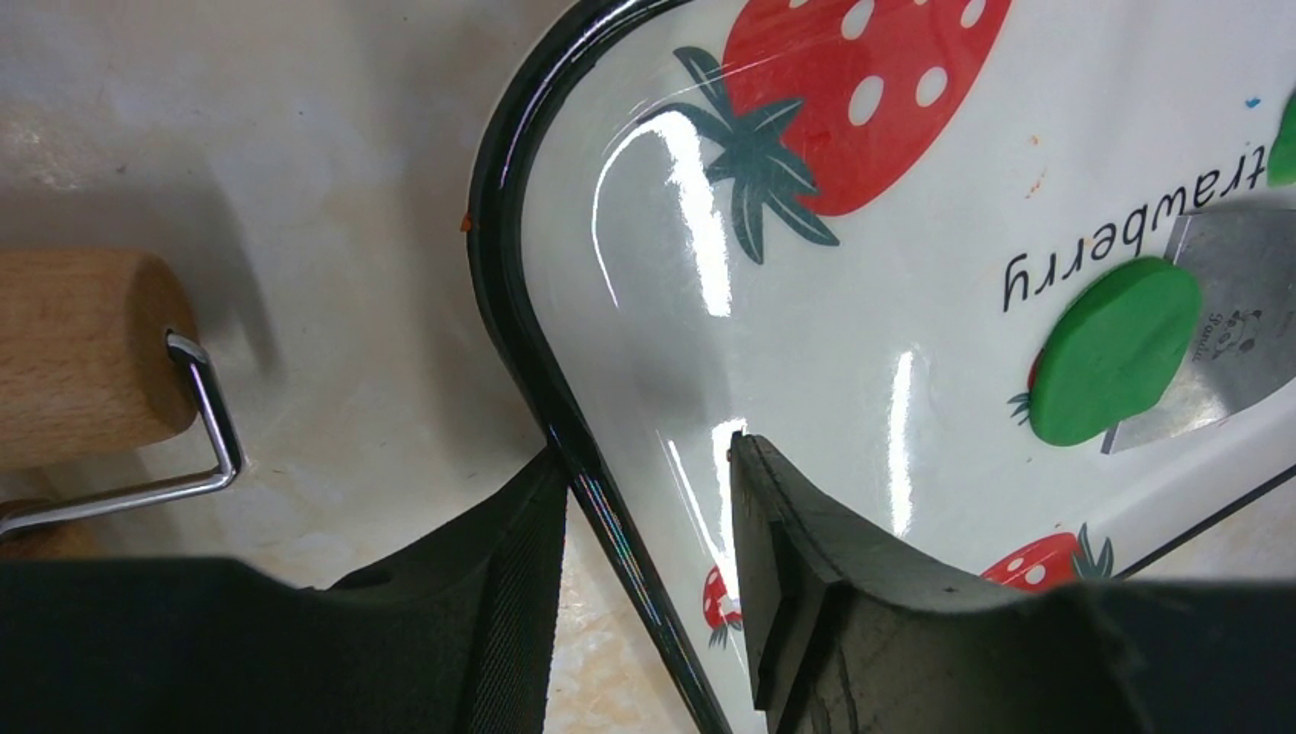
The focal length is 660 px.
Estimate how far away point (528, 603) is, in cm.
8.4
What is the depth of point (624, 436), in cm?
15.1
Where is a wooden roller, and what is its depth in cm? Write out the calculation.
Position in the image: (97, 398)
Edge pixels: (98, 251), (98, 453)
Size in pixels = 453 - 251 = 202 px
Physical size ≈ 2.6 cm
Distance = focal length * physical size / size in pixels = 660 * 2.6 / 202 = 8.5 cm
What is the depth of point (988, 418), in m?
0.203
